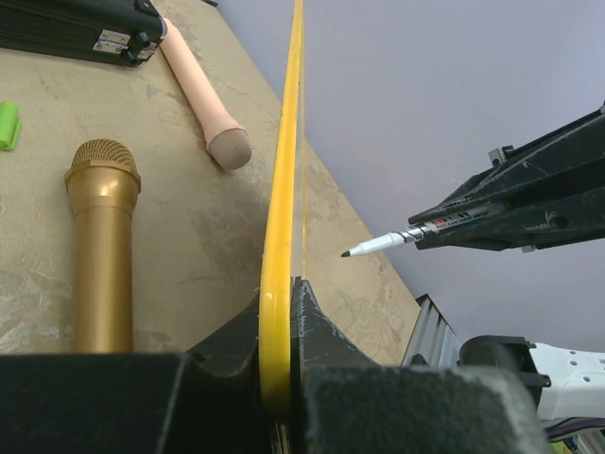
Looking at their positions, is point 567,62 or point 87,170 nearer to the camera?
point 87,170

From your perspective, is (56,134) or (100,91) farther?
(100,91)

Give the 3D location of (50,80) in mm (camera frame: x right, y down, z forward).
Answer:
(-222, -128, 313)

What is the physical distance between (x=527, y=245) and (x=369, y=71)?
51.1cm

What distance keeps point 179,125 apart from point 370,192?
40.0 cm

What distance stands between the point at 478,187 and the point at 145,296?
245mm

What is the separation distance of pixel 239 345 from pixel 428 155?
2.079 feet

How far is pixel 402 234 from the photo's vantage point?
0.23 metres

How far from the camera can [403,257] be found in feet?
2.35

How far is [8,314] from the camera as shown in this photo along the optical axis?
20.4cm

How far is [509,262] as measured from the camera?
0.64 meters

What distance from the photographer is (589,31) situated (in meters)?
0.53

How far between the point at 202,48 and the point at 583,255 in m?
0.70

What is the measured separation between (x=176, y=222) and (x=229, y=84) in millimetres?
327

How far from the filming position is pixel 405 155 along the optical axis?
67.2cm

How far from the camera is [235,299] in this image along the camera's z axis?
1.115 ft

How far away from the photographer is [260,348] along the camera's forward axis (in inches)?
3.36

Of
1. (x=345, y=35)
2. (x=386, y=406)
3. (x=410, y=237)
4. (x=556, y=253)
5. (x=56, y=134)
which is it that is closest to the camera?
(x=386, y=406)

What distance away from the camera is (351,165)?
715 mm

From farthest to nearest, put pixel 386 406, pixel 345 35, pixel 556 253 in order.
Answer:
pixel 345 35 > pixel 556 253 > pixel 386 406

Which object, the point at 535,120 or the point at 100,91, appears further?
the point at 535,120

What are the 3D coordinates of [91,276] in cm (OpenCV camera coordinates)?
(-13.3, 2.8, 22.3)

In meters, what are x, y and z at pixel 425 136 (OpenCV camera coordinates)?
(0.207, -0.165, 0.650)
